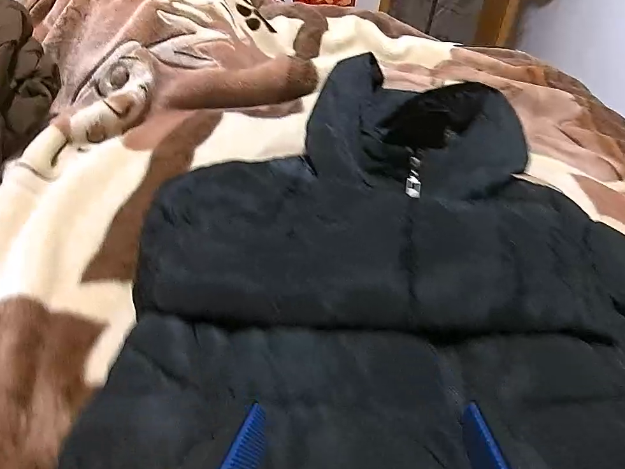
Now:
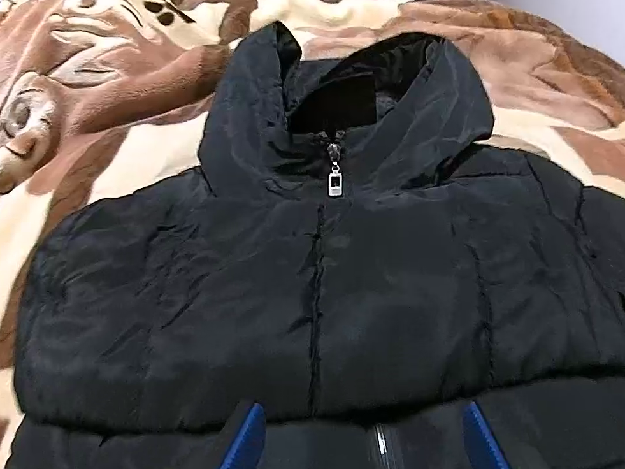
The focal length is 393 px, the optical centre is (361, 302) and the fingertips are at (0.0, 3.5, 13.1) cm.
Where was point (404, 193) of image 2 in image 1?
[464, 202]
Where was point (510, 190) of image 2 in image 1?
[539, 214]
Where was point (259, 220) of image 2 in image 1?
[365, 201]
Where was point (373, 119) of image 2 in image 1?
[441, 145]
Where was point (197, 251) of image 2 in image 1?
[319, 213]
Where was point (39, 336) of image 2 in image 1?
[176, 253]
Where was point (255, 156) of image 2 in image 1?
[353, 156]
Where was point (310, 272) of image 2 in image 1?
[406, 241]
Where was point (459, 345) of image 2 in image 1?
[504, 302]
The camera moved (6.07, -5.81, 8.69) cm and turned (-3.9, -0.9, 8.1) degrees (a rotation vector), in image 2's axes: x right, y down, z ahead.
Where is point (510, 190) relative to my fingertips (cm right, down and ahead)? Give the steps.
Same point in image 1: (539, 214)
Lens distortion: too large to triangulate
Depth by eye: about 29.3 cm
Right of the camera: about 12.1 cm
Down from the camera: about -9.0 cm
From the fingertips = (right, down, depth) - fingertips = (12.1, -9.0, 29.3) - (0.0, 3.5, 13.1) = (12.1, -12.5, 16.2) cm
If I closed now, would that point be between the fingertips? no
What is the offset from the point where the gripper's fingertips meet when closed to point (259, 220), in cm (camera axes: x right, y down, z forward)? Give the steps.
Same point in image 1: (365, 201)
Lens distortion: small
Without the rotation = (365, 201) rotated by (3.9, 0.9, -8.1) degrees = (355, 172)
Shift in x = 355 - 259 = 96 px
Pixels from centre = 355 - 361 = -6 px
Depth = (focal length * move right - pixels from centre * move ahead) / shift = (393 * 6.07 - (-6) * 8.69) / 96 = (2385.51 - (-52.14)) / 96 = 2437.65 / 96 = 25.4 cm
Right of the camera: about -6.9 cm
Down from the camera: about -5.5 cm
From the fingertips = (right, down, depth) - fingertips = (-6.9, -5.5, 25.4) - (0.0, 3.5, 13.1) = (-6.9, -9.0, 12.3) cm
If I closed now, would that point be between the fingertips? no
